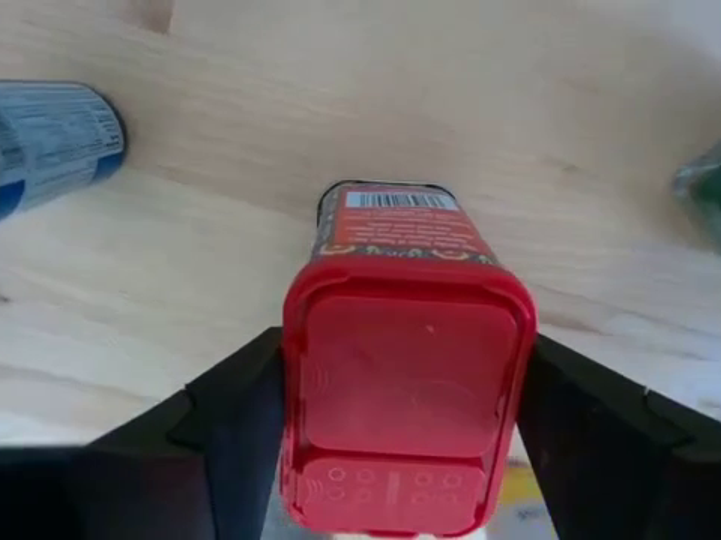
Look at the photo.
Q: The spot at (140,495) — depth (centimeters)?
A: Maybe 4.5 centimeters.
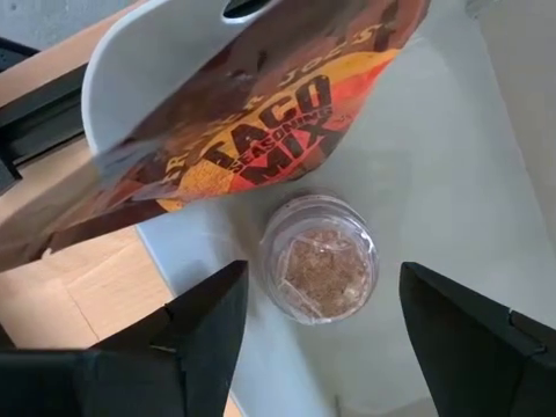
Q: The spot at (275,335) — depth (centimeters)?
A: Maybe 17.9 centimeters.
